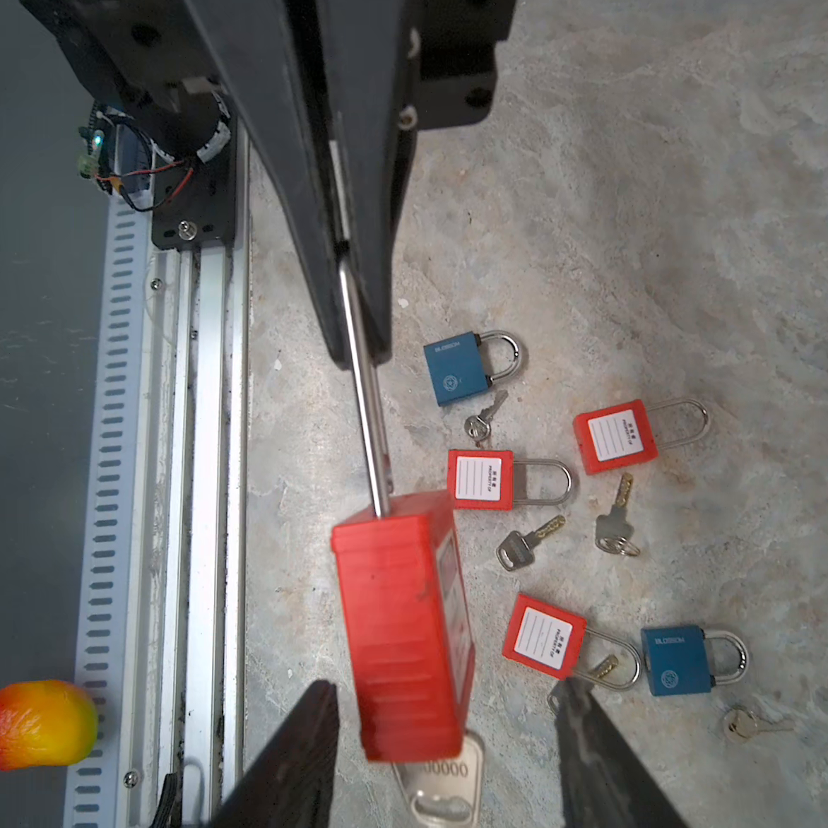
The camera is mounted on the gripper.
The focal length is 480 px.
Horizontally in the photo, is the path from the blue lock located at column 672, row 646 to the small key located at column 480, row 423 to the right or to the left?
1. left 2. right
1
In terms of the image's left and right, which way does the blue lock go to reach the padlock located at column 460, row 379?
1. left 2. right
1
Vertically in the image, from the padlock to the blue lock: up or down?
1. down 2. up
1
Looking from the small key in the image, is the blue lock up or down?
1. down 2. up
1
